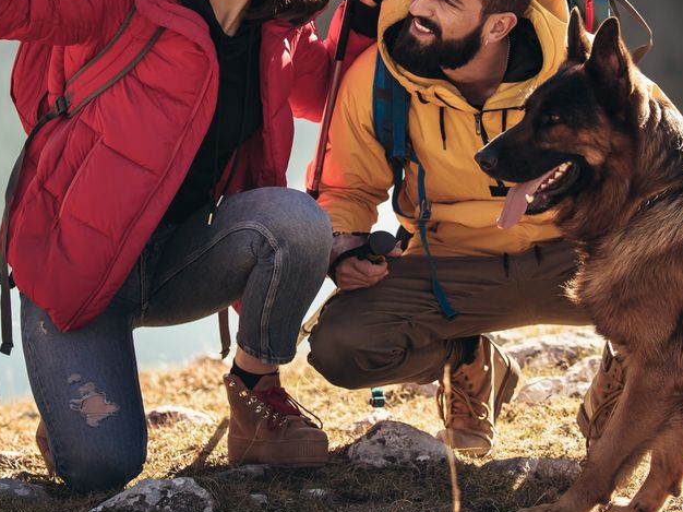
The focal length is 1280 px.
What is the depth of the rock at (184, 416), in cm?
590.6
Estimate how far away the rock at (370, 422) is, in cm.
569.1
